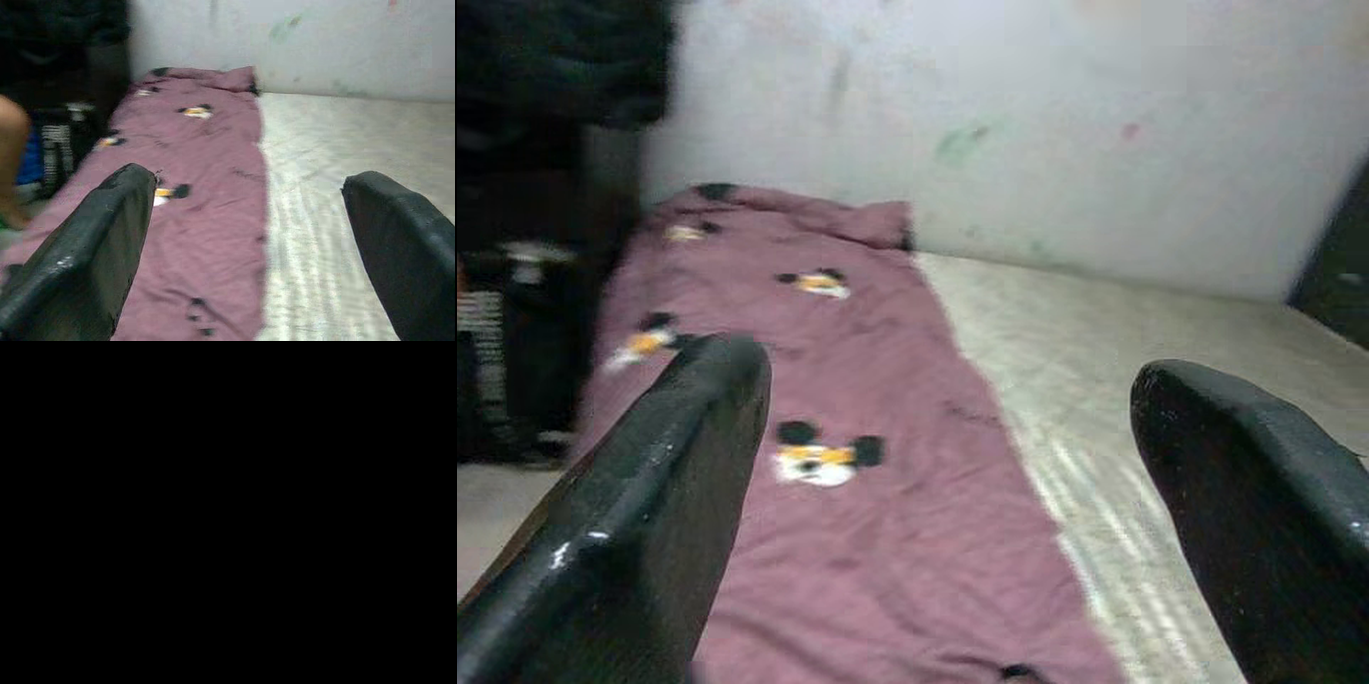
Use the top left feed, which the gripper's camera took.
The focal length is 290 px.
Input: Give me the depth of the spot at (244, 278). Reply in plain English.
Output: Seen from the camera, the spot at (244, 278) lies at a depth of 0.475 m.
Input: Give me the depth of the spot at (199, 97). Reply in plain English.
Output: Seen from the camera, the spot at (199, 97) lies at a depth of 1.130 m.
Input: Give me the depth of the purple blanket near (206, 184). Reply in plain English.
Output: Seen from the camera, the purple blanket near (206, 184) lies at a depth of 0.692 m.
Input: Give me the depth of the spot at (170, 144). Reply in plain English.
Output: Seen from the camera, the spot at (170, 144) lies at a depth of 0.853 m.
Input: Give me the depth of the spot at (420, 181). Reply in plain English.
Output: Seen from the camera, the spot at (420, 181) lies at a depth of 0.773 m.
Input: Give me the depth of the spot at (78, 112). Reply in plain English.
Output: Seen from the camera, the spot at (78, 112) lies at a depth of 1.113 m.
